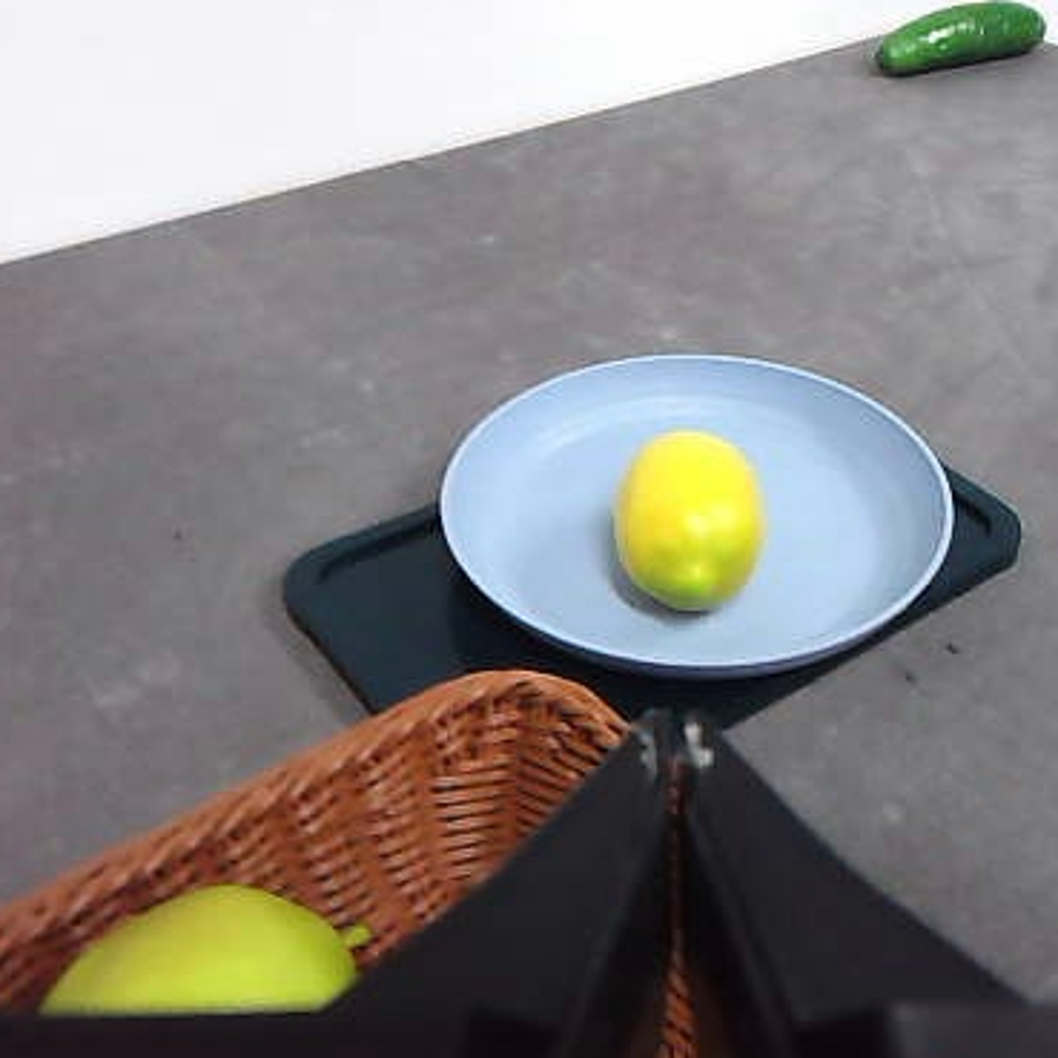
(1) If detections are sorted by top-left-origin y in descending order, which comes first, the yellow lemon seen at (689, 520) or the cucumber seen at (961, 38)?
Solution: the yellow lemon
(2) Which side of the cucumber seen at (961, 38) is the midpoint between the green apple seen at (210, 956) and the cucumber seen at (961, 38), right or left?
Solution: left
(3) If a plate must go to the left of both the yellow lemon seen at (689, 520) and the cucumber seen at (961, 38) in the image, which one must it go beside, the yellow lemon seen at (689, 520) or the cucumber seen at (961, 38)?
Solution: the yellow lemon
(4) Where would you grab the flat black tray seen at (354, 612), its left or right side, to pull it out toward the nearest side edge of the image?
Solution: left
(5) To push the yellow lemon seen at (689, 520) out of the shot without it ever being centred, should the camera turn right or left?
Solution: left
